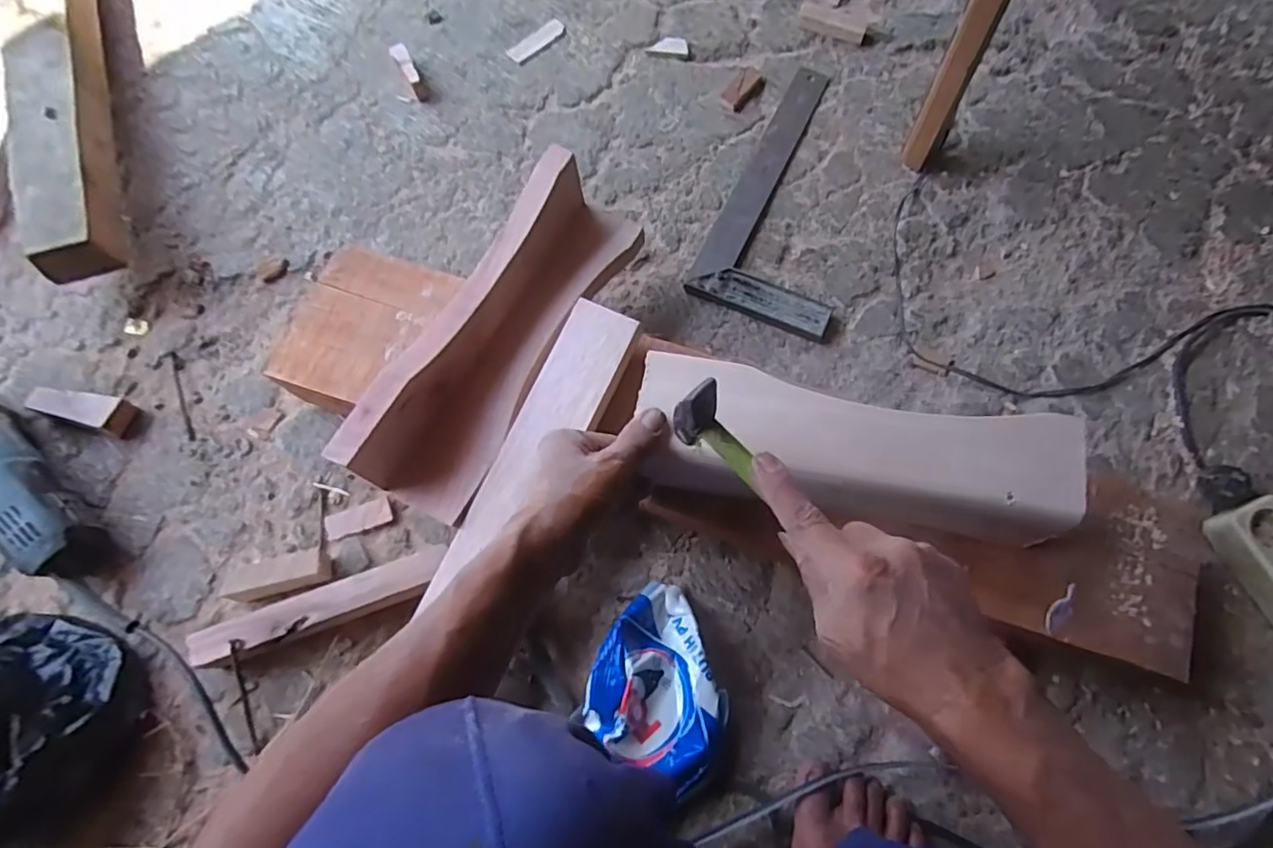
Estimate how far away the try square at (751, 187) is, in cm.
69.2
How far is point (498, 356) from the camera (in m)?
0.479
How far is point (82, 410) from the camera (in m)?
0.583
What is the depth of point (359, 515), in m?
0.572
